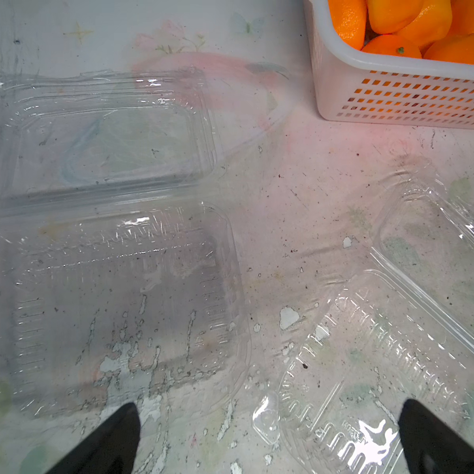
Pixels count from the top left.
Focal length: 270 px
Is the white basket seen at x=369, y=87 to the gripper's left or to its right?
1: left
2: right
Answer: 2
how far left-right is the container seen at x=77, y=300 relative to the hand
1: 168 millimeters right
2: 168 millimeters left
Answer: 2
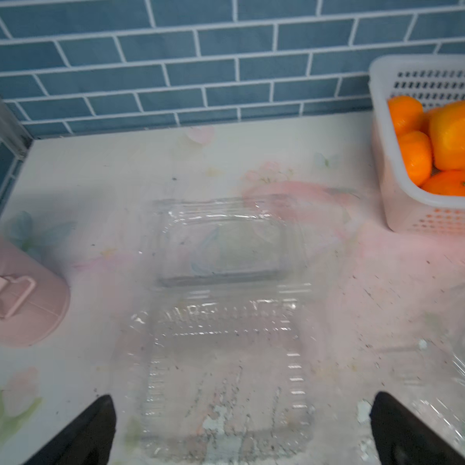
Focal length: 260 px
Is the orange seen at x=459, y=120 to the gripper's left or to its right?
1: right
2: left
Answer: 1
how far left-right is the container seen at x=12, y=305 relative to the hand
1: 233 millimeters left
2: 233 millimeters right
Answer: 1
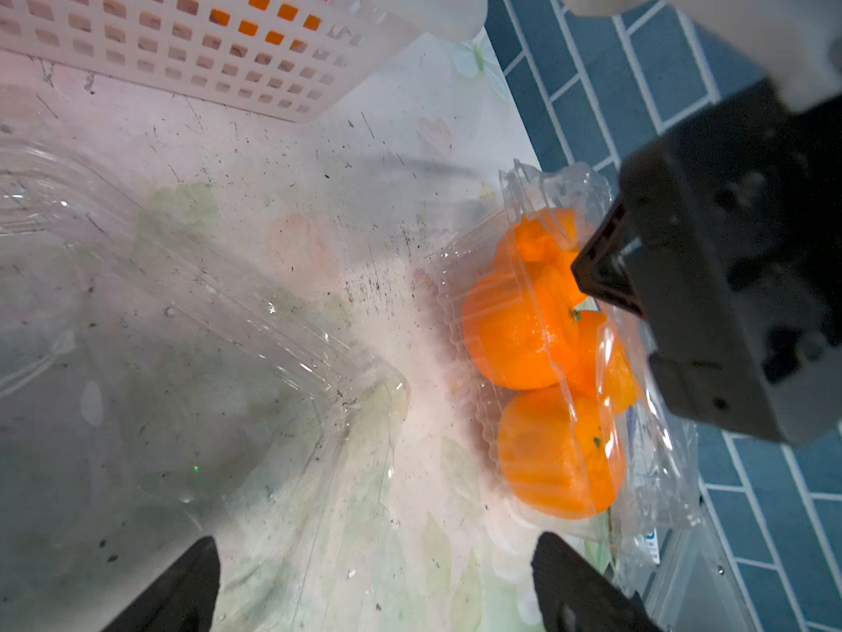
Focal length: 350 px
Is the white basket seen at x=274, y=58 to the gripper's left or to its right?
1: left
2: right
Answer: 1
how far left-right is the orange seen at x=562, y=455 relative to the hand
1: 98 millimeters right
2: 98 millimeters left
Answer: 1
